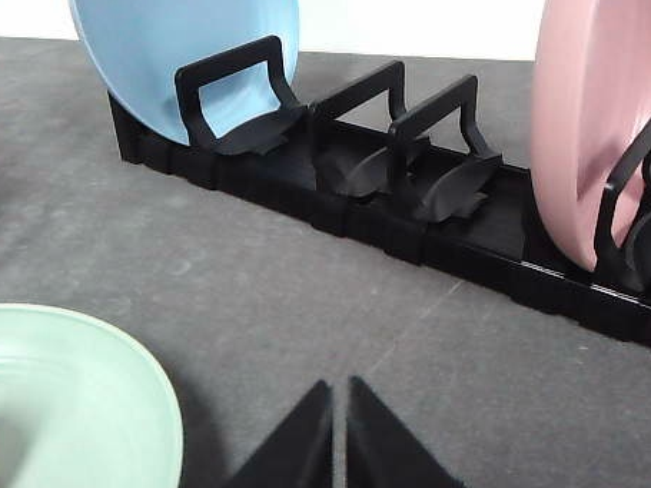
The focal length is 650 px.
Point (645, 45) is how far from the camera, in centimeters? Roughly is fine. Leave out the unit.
38
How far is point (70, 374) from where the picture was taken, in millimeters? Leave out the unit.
288
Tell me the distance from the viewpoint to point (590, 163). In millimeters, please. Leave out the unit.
350
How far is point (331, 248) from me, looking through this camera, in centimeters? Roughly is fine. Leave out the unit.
39
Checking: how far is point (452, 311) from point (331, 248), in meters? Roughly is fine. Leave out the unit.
0.09
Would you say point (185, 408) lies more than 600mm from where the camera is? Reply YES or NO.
NO
